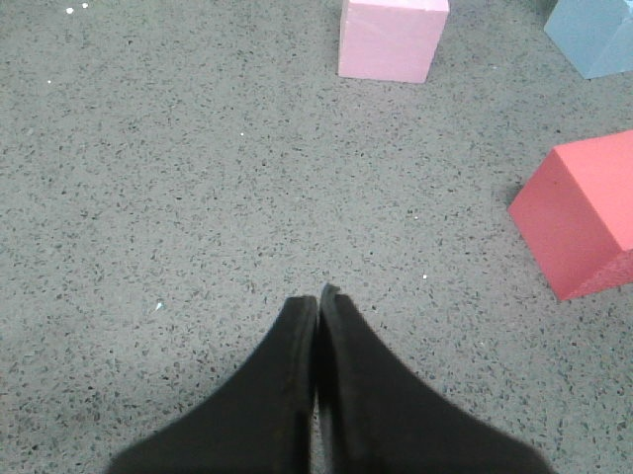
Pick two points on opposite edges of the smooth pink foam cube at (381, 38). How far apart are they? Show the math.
Physical size ≈ 6.4 cm
Edges: (340, 36), (438, 42)
Size in pixels = √((438 - 340)² + (42 - 36)²) = 98 px
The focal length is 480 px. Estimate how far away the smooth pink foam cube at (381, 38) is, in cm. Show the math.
Distance = focal length · physical size / size in pixels = 480 · 6.4 / 98 = 31.3 cm
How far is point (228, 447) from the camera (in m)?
0.06
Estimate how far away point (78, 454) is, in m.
0.21
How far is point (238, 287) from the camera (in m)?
0.26
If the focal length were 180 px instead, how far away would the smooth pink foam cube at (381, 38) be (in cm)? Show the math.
Distance = focal length · physical size / size in pixels = 180 · 6.4 / 98 = 11.8 cm
